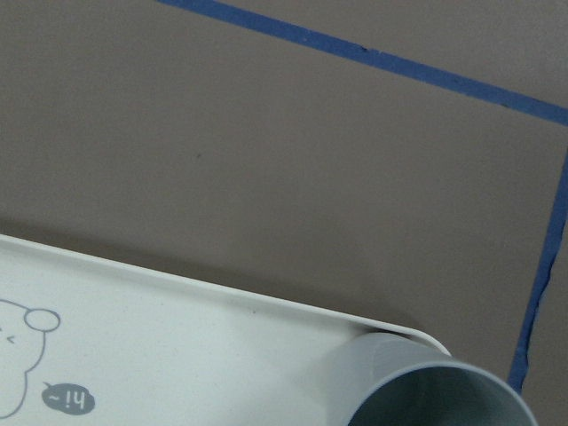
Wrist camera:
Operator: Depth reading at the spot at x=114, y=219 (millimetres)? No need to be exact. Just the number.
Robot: 226
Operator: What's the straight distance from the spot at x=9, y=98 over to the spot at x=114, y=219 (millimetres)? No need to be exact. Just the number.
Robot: 89
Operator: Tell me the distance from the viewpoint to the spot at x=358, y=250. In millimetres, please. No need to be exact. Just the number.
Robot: 231
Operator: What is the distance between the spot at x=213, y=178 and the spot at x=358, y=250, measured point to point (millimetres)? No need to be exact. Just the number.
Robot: 90
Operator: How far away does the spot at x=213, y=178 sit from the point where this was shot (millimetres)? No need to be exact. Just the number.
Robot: 229
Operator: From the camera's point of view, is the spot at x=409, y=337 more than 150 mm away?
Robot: yes
